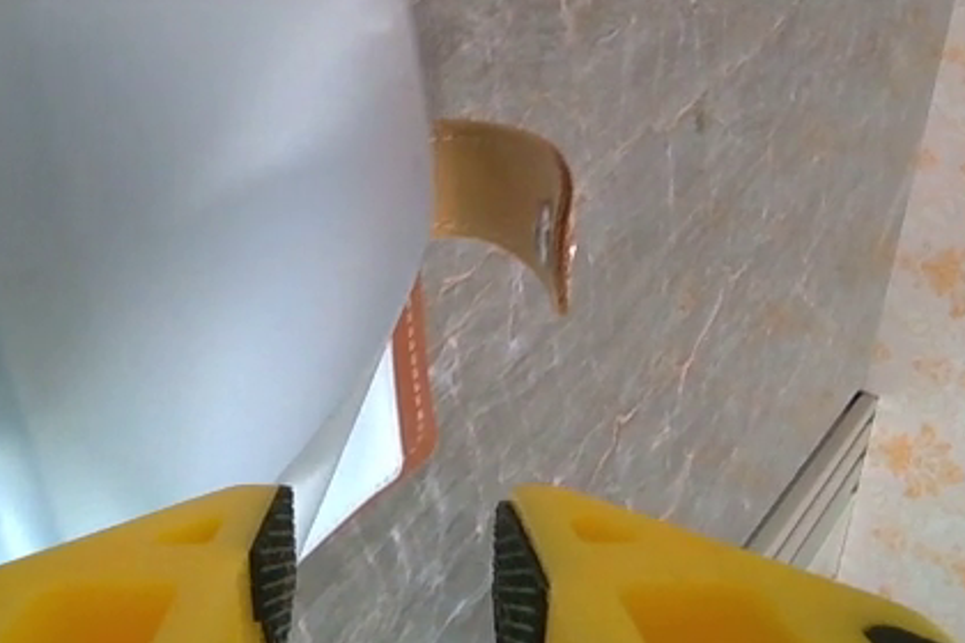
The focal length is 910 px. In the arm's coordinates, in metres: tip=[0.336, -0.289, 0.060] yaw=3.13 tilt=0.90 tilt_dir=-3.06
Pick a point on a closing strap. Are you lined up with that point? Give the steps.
Closing strap: at (506, 191)
Going straight down, the gripper lands at: (170, 398)
Offset right in the picture ~ 0.061 m
Offset up in the picture ~ 0.012 m
Picture right, in the arm's axes = (cos(yaw), sin(yaw)) = (cos(3.13), sin(3.13)) = (-1.000, 0.012)
Picture up, in the arm's axes = (-sin(yaw), cos(yaw)) = (-0.012, -1.000)
Move = offset right * picture right + offset up * picture up = 0.061 * (-1.000, 0.012) + 0.012 * (-0.012, -1.000) = (-0.061, -0.011) m
Goal = tip + move = (0.336, -0.289) + (-0.061, -0.011) = (0.275, -0.300) m
Distance to move = sqrt((-0.061)**2 + (-0.011)**2) = 0.062 m
Lined up (within 0.02 m)? 0.062 >= 0.02, so no
